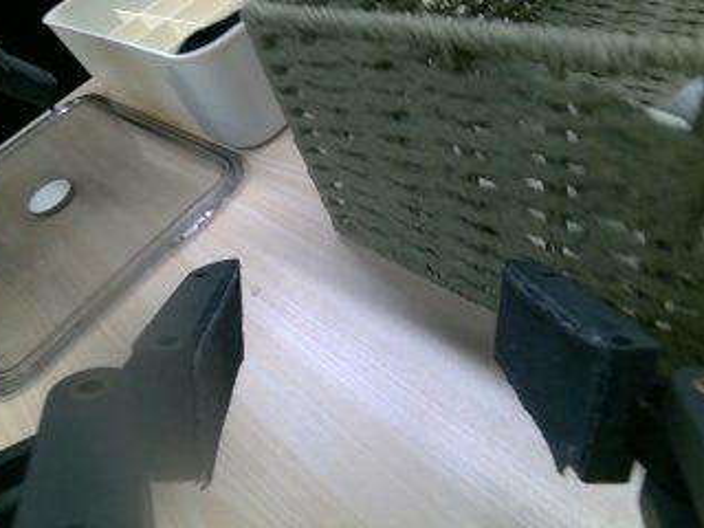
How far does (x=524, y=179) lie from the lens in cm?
13.4

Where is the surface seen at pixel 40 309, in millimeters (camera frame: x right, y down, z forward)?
(-192, 28, 282)

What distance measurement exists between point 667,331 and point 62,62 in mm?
1352

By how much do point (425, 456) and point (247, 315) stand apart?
4.28 inches

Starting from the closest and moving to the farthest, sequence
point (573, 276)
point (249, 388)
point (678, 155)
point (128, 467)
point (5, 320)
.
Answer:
1. point (128, 467)
2. point (678, 155)
3. point (573, 276)
4. point (249, 388)
5. point (5, 320)

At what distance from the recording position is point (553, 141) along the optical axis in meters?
0.119

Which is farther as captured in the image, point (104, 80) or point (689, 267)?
point (104, 80)

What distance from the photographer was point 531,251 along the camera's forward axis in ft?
0.505

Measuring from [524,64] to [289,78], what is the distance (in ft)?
0.309

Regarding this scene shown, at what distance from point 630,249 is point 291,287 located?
5.95 inches

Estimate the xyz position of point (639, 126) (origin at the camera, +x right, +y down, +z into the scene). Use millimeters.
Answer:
(59, -28, 101)

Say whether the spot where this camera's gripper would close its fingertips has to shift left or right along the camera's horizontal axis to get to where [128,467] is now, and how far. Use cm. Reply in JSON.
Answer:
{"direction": "left", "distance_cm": 2.8}

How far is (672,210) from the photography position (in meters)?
0.110

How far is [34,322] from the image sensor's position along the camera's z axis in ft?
0.906

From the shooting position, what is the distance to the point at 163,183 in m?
0.326

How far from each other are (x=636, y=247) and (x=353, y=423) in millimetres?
115

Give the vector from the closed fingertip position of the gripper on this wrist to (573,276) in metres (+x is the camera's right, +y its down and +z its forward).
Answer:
(0.064, -0.002, 0.036)

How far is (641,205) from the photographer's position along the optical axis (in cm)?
11.5

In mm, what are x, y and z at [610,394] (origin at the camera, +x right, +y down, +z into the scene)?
(37, 19, 71)

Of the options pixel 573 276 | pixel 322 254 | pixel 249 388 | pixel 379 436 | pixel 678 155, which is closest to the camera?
pixel 678 155

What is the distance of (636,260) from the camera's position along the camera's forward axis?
0.128 metres

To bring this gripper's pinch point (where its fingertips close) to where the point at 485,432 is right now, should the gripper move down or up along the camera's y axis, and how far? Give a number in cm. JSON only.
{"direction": "down", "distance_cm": 5.3}

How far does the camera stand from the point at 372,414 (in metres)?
0.185

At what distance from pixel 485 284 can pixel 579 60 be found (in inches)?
3.93

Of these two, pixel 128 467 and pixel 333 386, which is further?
pixel 333 386

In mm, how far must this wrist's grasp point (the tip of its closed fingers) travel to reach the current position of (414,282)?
107

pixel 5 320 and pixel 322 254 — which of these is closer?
pixel 322 254
